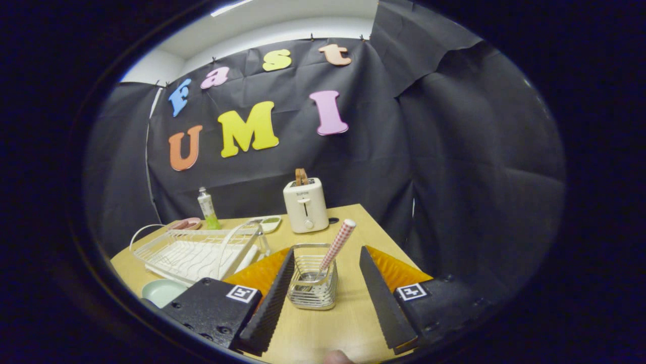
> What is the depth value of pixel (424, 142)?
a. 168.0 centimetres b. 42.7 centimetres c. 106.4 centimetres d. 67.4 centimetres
d
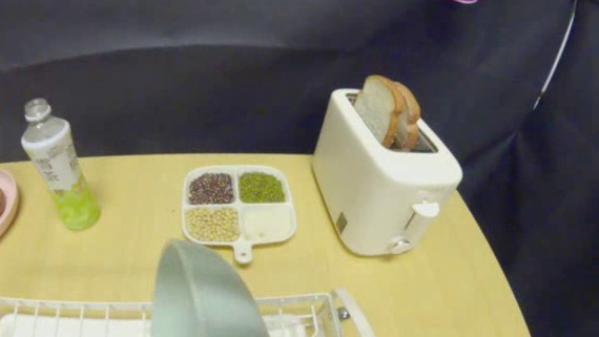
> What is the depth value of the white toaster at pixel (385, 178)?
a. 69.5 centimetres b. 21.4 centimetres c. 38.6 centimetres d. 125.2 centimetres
c
